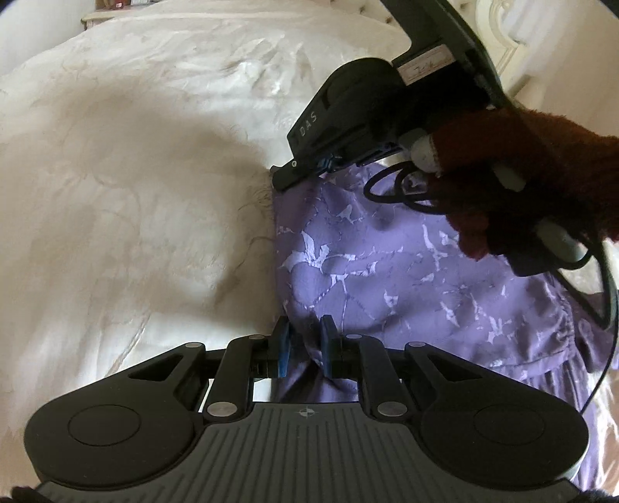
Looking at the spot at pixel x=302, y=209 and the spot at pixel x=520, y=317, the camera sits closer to the spot at pixel x=302, y=209.
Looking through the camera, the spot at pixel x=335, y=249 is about 194 millimetres away.
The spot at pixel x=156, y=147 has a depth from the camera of 203 millimetres.
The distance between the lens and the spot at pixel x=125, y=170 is 180 millimetres.
